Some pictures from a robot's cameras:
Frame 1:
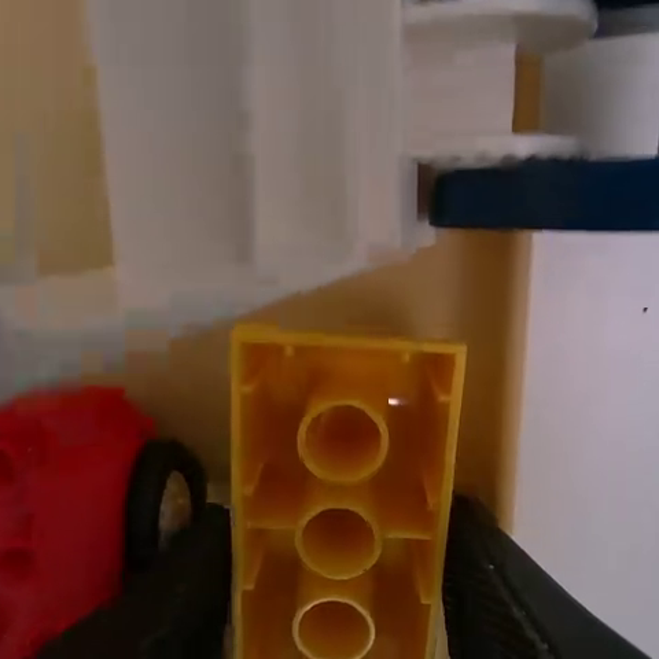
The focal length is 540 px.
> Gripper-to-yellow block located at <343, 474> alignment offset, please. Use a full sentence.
The horizontal and vertical correction to target the yellow block located at <343, 474> is 1 mm to the right and 21 mm up.
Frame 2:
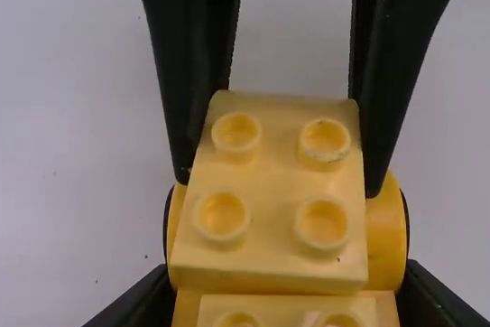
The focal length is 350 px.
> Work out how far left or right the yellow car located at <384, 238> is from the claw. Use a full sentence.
The lateral offset of the yellow car located at <384, 238> from the gripper fingertips is 22 mm to the right.
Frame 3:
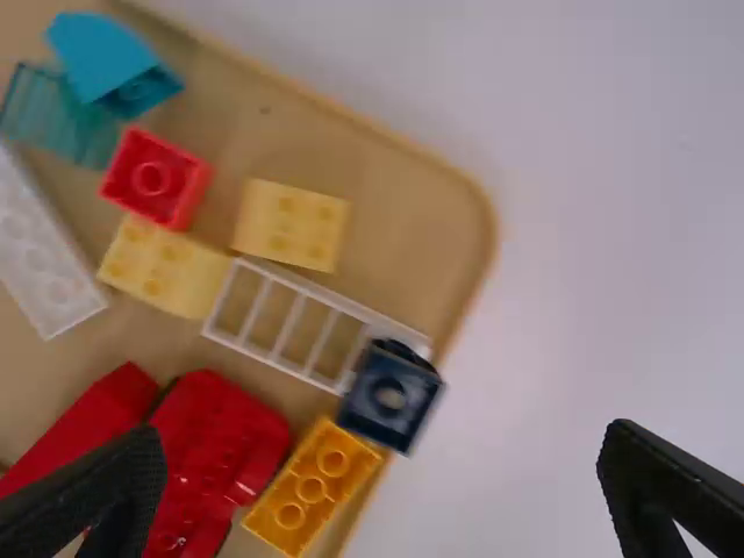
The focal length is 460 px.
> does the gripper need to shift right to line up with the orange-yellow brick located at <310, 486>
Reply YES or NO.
NO
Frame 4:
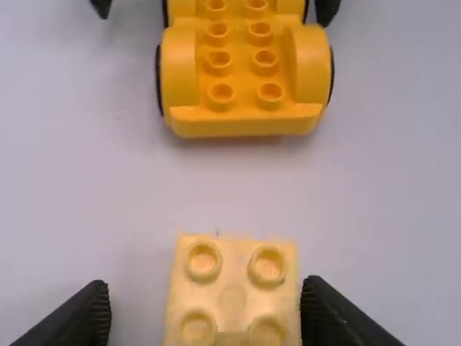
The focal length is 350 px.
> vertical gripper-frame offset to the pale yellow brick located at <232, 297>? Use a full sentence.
In the tool frame, the up-or-down offset from the tool line to the pale yellow brick located at <232, 297> is 9 mm up.
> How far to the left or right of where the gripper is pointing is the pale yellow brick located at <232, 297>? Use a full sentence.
Compared with the fingertips, the pale yellow brick located at <232, 297> sits off to the side by 6 mm to the right.
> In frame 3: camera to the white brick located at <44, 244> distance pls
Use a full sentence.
The white brick located at <44, 244> appears at a camera distance of 198 mm.
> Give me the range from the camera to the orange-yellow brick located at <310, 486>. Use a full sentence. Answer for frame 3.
The range from the camera to the orange-yellow brick located at <310, 486> is 207 mm.
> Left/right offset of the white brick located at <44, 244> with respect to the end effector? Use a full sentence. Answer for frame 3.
Centering the tool tip on the white brick located at <44, 244> calls for a sideways translation of 149 mm to the left.
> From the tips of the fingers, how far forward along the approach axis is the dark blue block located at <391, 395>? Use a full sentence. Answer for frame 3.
The gripper's remaining advance to be level with the dark blue block located at <391, 395> is 69 mm.
